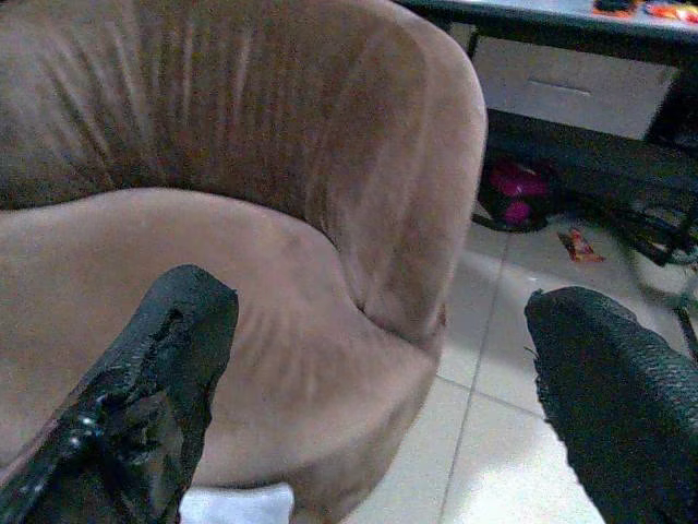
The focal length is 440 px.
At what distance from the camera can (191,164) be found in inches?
31.15

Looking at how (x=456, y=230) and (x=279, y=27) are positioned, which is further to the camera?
(x=279, y=27)

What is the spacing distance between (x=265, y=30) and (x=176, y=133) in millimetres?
234

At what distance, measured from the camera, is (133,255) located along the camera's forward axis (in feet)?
2.01

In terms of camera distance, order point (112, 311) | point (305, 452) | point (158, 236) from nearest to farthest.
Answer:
point (305, 452), point (112, 311), point (158, 236)

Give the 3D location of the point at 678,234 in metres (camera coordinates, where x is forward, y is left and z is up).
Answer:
(1.317, -0.983, 0.069)

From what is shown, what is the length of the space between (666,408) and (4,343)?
59.5 centimetres

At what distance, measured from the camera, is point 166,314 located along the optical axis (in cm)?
7.6

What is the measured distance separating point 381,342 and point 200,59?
21.76 inches

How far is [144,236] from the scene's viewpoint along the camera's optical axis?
0.66m

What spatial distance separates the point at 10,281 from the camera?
0.55 meters

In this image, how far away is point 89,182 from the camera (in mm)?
771

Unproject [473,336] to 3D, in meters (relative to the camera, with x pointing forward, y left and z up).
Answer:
(1.066, -0.298, -0.192)

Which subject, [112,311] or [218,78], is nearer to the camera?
[112,311]

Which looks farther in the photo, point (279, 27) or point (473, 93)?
point (279, 27)

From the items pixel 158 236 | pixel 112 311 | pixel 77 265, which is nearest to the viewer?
pixel 112 311

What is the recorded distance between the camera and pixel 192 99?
0.75m

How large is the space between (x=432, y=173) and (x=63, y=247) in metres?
0.52

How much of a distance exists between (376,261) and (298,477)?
24.8cm

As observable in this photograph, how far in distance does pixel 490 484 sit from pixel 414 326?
43.3 cm

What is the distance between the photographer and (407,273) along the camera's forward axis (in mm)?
506

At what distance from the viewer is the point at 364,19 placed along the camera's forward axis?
0.65 meters

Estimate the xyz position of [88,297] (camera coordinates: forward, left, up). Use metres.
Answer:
(0.536, 0.319, -0.049)
